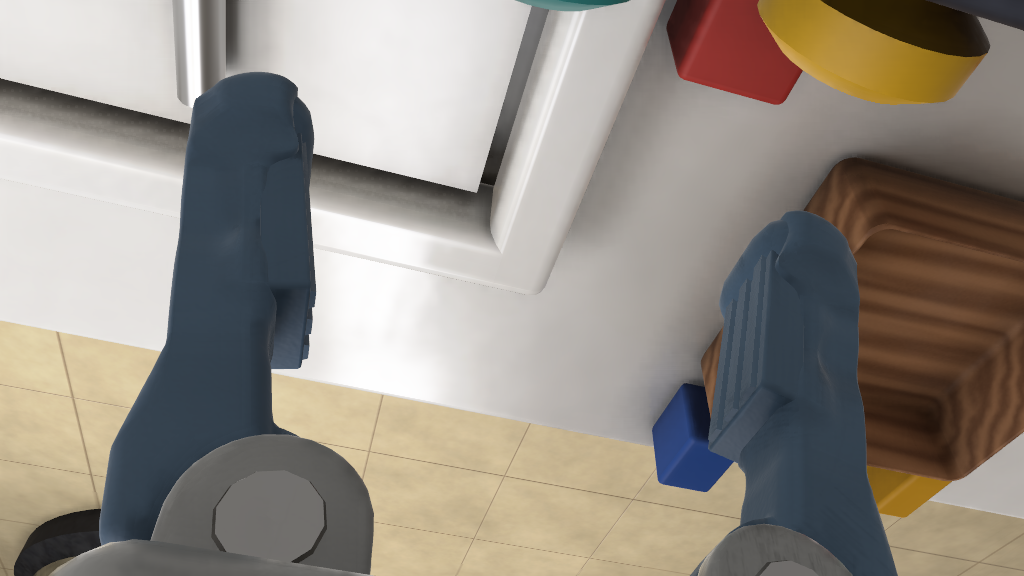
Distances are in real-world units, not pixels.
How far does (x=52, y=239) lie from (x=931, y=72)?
47.1cm

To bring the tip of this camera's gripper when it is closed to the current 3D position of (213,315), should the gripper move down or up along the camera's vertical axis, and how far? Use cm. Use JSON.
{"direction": "down", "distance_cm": 1.8}

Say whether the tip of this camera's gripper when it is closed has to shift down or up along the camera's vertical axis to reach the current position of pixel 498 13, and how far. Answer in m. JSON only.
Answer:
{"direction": "up", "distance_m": 0.102}

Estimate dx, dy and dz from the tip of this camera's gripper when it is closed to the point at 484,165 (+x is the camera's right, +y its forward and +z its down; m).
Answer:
(-0.017, 0.247, -0.046)

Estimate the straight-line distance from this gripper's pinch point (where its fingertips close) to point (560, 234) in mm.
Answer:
253

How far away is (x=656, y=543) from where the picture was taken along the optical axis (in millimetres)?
2423

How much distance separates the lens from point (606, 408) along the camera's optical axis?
0.552 m

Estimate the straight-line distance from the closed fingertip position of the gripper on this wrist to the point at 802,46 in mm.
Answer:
145

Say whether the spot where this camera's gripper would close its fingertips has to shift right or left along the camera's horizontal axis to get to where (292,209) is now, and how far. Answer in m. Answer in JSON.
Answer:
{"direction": "left", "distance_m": 0.031}

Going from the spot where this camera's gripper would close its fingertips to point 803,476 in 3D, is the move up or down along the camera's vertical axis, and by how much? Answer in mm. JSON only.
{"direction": "down", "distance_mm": 36}

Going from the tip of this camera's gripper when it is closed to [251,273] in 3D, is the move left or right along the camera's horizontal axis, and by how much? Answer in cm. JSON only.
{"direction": "left", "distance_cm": 3.3}

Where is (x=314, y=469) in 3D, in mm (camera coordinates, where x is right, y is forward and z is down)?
(-18, 68, 17)

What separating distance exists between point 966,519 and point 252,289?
2670 millimetres

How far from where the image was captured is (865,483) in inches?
3.45

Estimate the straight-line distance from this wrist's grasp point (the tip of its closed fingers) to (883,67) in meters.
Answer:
0.149

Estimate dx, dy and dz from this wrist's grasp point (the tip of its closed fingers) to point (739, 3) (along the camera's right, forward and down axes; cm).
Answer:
(8.5, 16.7, -9.6)

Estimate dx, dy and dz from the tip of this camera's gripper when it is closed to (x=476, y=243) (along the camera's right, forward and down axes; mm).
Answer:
(-22, 257, -8)

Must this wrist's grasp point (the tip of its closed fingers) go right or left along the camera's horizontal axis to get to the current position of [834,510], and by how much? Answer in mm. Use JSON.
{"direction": "right", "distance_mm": 32}

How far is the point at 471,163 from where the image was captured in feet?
1.209

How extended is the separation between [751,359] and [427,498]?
7.527 ft
